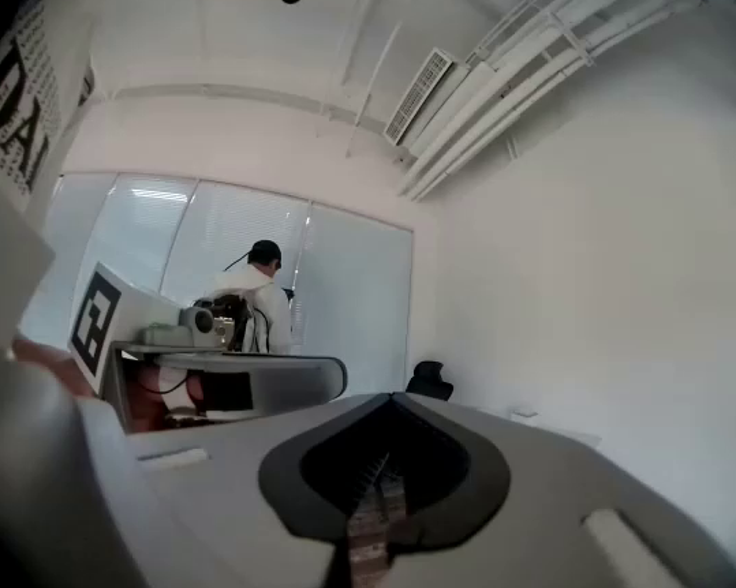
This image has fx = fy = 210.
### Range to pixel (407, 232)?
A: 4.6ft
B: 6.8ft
B

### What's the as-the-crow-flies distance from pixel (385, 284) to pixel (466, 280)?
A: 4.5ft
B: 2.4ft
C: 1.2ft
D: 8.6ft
B

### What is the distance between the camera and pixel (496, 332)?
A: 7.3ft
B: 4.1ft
B

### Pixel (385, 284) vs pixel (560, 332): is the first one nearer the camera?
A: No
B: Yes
A

